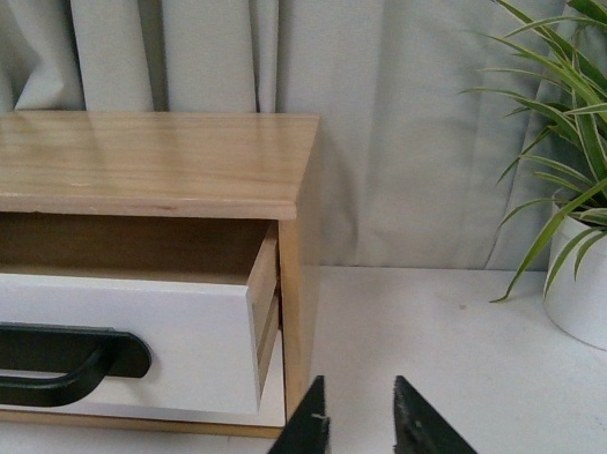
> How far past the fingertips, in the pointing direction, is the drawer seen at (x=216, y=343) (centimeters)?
~10.3 cm.
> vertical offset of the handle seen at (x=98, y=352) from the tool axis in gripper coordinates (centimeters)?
7.2 cm down.
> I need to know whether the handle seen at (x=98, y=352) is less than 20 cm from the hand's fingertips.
Yes.
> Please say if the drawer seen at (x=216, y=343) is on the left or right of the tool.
Left.
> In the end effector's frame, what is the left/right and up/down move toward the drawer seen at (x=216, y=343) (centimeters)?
5.4 cm left, 6.8 cm down.
